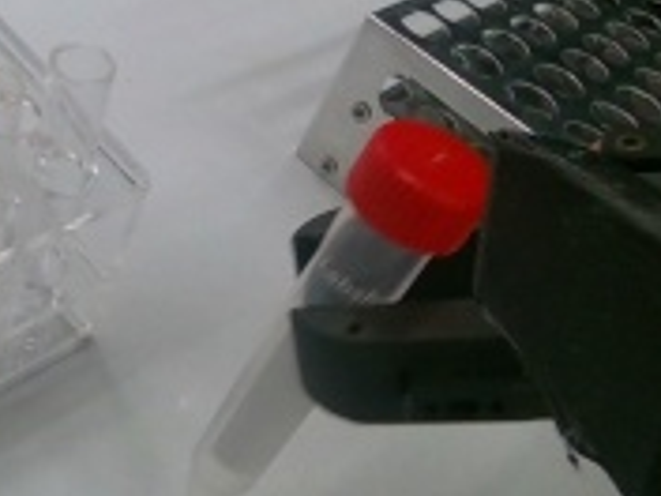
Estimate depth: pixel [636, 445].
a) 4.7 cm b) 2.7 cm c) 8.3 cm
c)
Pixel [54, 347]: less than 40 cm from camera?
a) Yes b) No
a)
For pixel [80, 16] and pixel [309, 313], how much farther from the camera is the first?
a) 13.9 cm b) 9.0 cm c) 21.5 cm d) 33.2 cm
c)
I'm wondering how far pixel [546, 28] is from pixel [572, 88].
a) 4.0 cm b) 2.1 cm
a)
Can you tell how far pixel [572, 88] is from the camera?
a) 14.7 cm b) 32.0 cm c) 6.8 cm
b)
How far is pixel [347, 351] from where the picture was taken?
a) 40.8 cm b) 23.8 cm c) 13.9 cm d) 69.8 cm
c)
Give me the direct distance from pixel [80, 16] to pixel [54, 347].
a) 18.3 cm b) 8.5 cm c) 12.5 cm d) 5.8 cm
a)
